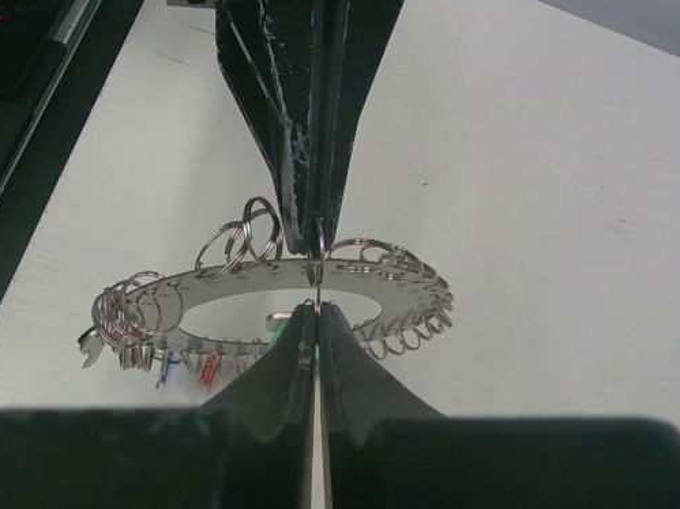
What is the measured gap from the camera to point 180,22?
1.470ft

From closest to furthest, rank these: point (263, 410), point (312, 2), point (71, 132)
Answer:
1. point (263, 410)
2. point (312, 2)
3. point (71, 132)

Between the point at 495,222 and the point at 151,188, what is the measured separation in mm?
285

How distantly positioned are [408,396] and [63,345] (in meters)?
0.305

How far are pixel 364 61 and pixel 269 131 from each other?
4.5 cm

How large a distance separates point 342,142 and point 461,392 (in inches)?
11.64

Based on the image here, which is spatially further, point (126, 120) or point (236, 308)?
point (126, 120)

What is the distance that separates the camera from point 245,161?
415 millimetres

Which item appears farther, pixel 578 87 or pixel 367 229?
pixel 578 87

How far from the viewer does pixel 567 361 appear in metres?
0.434

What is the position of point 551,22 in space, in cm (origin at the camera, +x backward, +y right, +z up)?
(-60.2, 23.7, 26.1)

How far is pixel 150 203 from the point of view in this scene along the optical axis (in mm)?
378

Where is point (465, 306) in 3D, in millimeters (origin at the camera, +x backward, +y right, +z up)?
(-424, 99, -42)

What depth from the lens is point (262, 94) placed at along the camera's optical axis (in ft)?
0.568

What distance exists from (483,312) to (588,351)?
0.098 m

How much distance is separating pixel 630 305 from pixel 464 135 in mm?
212

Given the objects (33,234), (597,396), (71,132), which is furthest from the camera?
(597,396)

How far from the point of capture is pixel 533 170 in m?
0.504

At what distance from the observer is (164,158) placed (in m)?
0.394

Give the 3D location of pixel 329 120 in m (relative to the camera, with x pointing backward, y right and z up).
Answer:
(-0.144, -0.003, 0.036)

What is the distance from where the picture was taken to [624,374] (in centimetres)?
44.6

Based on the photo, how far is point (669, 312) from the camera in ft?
1.597

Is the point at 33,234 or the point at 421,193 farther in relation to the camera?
the point at 421,193
